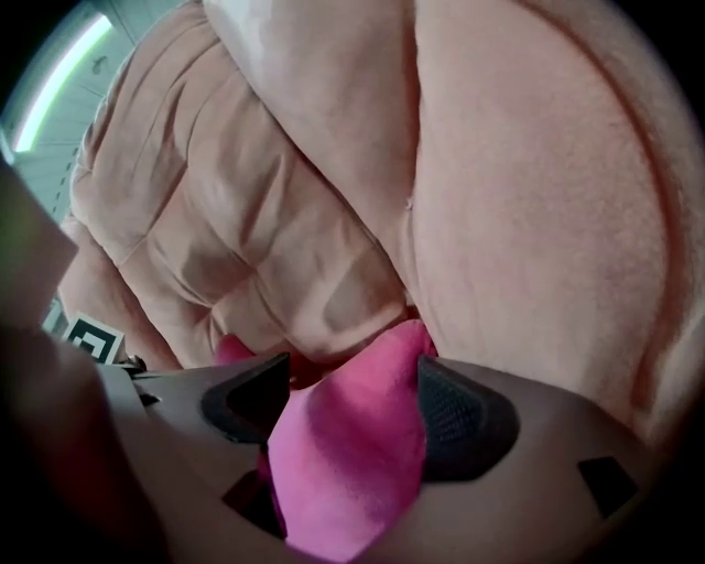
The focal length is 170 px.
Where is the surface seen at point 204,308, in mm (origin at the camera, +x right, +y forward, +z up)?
(-214, 190, -46)

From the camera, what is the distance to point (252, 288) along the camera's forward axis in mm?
171

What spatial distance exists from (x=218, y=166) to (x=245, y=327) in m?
0.18

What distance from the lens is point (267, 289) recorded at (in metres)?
0.17

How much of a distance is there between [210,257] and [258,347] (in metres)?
0.12

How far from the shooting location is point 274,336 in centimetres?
17.4

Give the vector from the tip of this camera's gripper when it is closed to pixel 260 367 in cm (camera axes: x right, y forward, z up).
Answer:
(-3.5, -4.3, 1.3)

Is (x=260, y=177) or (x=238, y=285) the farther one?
(x=238, y=285)

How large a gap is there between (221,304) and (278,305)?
0.09 metres

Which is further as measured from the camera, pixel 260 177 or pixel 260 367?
pixel 260 177

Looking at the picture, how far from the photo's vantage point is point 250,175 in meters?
0.12

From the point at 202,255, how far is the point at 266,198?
0.11 m

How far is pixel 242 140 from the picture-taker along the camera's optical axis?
0.333 ft

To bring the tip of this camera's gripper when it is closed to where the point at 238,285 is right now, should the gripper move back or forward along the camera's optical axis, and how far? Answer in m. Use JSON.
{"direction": "forward", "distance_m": 0.069}

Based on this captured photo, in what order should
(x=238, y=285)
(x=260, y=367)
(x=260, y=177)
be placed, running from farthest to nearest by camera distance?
(x=238, y=285) > (x=260, y=177) > (x=260, y=367)

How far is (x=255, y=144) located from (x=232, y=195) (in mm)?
48

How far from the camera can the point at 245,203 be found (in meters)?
0.13

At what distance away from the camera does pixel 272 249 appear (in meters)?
0.15

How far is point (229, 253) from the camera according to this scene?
0.16 meters

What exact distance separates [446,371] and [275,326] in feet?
0.56

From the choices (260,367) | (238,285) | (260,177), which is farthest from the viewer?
(238,285)

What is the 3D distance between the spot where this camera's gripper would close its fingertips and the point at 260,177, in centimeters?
15.4

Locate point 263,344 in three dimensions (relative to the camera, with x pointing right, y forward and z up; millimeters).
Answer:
(-106, 175, -79)

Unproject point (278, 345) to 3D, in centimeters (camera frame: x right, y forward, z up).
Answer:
(-8.6, 17.4, -7.8)

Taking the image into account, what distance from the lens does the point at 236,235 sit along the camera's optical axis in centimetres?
14.3
